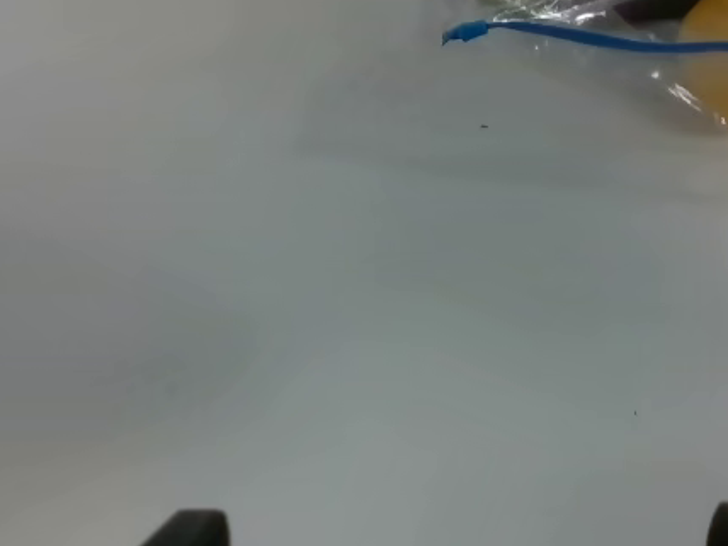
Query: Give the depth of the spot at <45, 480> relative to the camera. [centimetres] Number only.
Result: 35.1
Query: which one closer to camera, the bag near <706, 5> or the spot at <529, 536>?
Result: spot at <529, 536>
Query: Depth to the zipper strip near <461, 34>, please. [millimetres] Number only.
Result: 508
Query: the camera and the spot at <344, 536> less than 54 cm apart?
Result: yep
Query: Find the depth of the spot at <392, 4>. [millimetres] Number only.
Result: 530
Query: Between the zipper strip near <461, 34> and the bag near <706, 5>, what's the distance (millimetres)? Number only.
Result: 115
